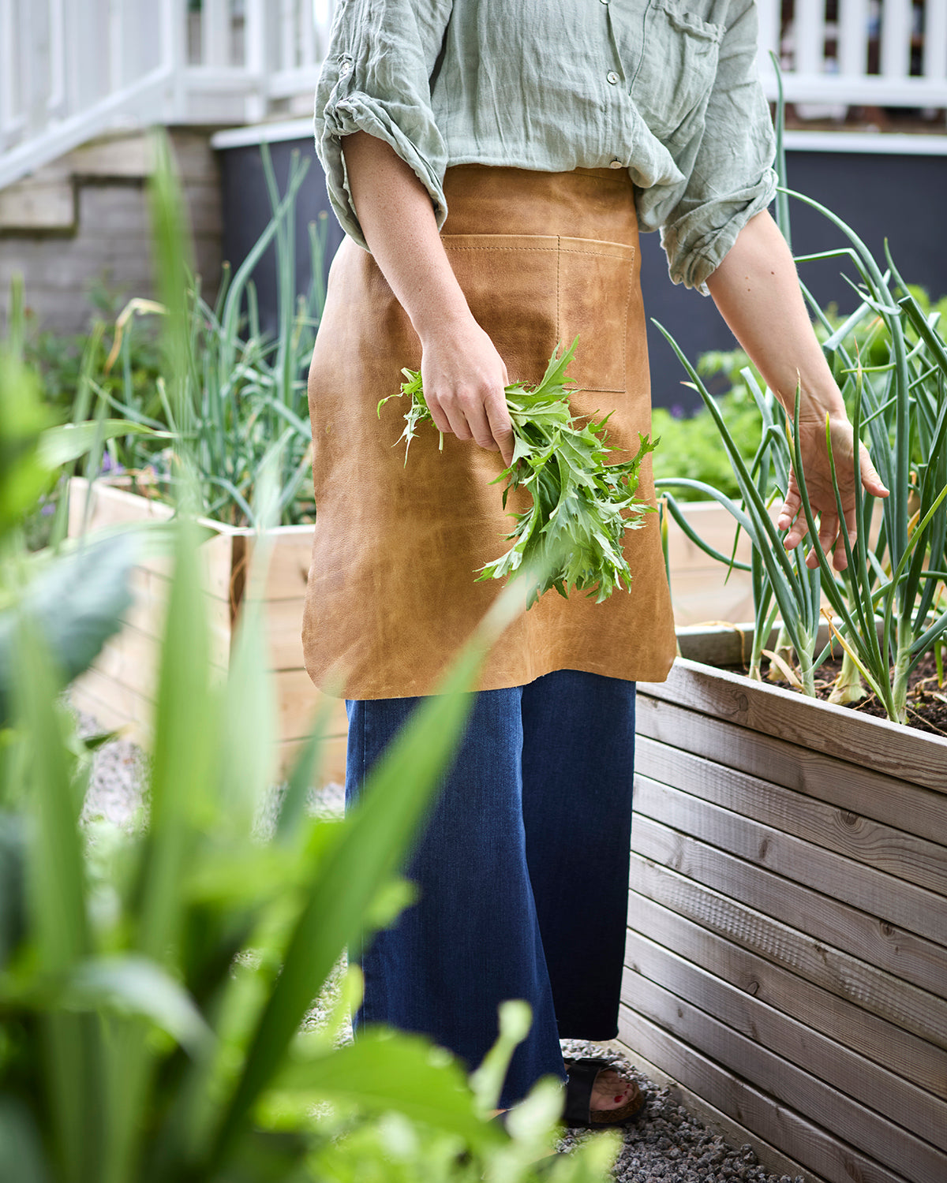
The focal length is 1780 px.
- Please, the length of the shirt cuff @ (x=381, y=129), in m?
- I'd say 0.158m.
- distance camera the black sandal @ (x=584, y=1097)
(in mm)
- Looks like 1971mm.
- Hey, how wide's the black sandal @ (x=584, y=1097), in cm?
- About 9.2cm.
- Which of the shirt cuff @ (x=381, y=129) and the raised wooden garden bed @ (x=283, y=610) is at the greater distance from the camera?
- The raised wooden garden bed is further.
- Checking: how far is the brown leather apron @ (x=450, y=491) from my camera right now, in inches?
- About 70.9in from the camera.
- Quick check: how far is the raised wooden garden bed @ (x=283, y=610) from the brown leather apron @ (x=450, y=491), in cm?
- Just about 100.6cm.
